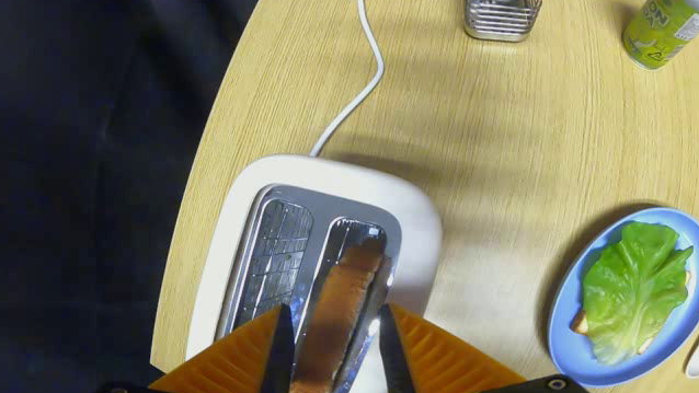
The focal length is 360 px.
> Give me the range from the camera to the table seen at 500,119. Roughly is fine.
It's about 32 centimeters away.
> Please report the distance between the lens and the toaster seen at 324,196. Roughly is fine.
It's 19 centimeters away.
> Which is nearer in depth, the point at 407,44 or the point at 286,302?
It's the point at 286,302.
> Say the depth of the point at 116,291. Roughly is fine.
Maybe 56 centimeters.
> The toaster seen at 324,196 to the table seen at 500,119, how far? Roughly is fine.
Best guess: 23 centimeters.
> need distance the point at 316,363 to the point at 407,44
Roughly is fine.
Looks like 36 centimeters.
> The point at 141,251 further away than the point at 316,363? Write 1 for yes and 0 for no.
1
